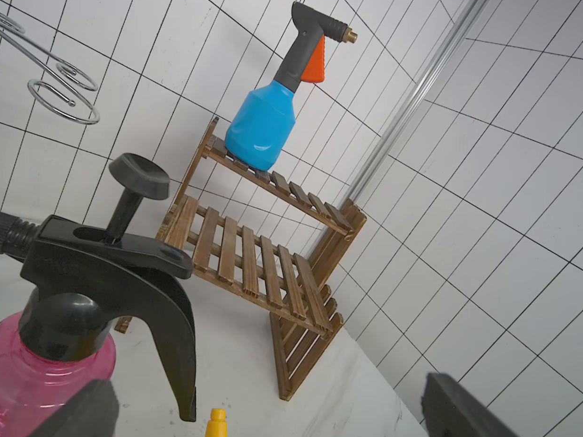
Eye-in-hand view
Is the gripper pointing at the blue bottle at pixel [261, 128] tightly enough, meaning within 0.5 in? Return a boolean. False
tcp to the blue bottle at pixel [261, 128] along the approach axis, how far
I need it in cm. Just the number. 42.6
